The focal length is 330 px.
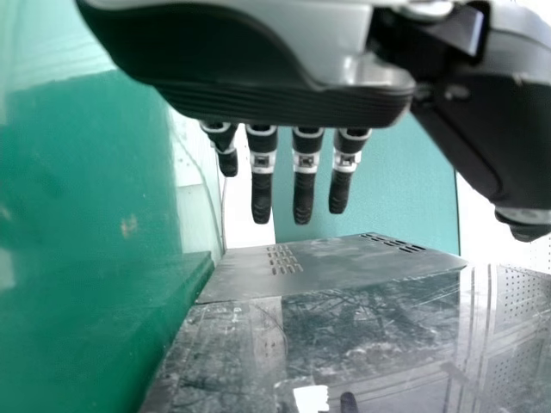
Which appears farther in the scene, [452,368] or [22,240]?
[452,368]

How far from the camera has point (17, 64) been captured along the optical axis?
92mm

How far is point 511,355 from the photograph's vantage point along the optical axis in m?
0.128

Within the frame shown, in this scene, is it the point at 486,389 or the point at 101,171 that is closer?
the point at 486,389

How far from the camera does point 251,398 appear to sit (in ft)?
0.424

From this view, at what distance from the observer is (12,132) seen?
91 mm

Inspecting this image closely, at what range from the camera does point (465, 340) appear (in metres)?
0.153

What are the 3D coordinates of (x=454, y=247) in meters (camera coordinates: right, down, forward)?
(0.464, 0.136, 0.822)

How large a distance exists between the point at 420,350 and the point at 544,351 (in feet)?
0.219

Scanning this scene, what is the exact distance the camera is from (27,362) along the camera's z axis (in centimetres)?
8.0

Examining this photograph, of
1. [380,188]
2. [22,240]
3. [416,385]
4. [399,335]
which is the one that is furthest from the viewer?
[380,188]

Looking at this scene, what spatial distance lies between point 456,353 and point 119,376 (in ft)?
0.560

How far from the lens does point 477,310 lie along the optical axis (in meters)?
0.185

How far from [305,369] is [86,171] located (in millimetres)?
146

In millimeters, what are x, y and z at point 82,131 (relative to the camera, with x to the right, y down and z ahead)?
(-99, -33, 143)

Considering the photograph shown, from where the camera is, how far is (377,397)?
122mm

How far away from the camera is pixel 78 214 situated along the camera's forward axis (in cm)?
13.3

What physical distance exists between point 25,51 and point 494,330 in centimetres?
26.4

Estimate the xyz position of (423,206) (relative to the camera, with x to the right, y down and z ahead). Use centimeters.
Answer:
(35.7, 2.5, 80.2)

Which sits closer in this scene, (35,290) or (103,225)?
(35,290)

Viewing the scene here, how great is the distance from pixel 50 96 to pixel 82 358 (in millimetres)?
111

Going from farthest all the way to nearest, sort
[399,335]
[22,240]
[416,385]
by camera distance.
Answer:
[399,335] > [416,385] > [22,240]

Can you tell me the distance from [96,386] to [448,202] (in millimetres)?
874
